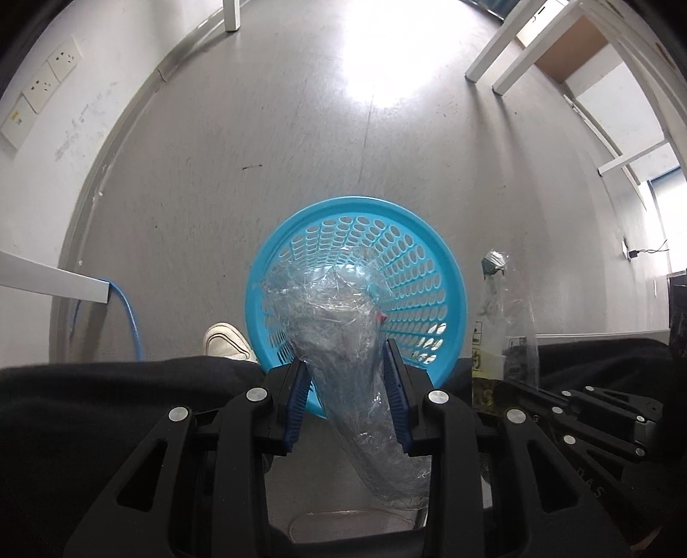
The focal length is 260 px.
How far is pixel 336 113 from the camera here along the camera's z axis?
59.8 cm

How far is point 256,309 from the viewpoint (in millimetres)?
264

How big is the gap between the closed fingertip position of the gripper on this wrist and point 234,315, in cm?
41.5

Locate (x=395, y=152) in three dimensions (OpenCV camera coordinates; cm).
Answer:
(12.7, -34.4, 61.3)

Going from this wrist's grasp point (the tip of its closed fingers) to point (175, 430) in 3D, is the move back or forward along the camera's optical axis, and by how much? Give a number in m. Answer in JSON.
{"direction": "back", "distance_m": 0.078}

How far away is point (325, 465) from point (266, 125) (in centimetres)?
80.7

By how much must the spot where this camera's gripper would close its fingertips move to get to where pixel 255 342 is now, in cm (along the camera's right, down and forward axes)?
(-9.4, 2.5, 12.7)

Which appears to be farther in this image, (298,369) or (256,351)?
(256,351)

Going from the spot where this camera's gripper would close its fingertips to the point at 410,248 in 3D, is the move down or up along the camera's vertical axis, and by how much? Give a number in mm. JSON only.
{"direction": "up", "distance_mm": 85}

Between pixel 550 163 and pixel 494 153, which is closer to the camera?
pixel 494 153

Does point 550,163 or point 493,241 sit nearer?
point 493,241

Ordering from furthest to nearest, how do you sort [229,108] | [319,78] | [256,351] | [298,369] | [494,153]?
[494,153]
[319,78]
[229,108]
[256,351]
[298,369]

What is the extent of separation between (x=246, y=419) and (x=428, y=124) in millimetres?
832

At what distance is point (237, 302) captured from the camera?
1.597 ft

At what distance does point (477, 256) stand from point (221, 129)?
2.408 ft

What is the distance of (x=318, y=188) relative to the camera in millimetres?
556

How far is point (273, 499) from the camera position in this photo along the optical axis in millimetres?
429

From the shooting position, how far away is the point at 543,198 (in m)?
0.73

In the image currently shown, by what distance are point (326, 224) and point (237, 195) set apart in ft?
1.01

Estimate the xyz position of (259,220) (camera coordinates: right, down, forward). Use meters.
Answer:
(-0.181, -0.134, 0.520)

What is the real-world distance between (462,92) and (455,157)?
0.39 meters

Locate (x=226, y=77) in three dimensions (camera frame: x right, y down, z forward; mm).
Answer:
(-363, -632, 552)

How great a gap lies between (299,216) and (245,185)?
0.33m

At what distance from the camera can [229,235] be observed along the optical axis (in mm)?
502

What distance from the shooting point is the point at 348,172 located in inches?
22.71

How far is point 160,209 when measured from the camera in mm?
474

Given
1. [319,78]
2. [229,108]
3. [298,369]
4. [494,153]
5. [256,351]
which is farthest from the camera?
[494,153]
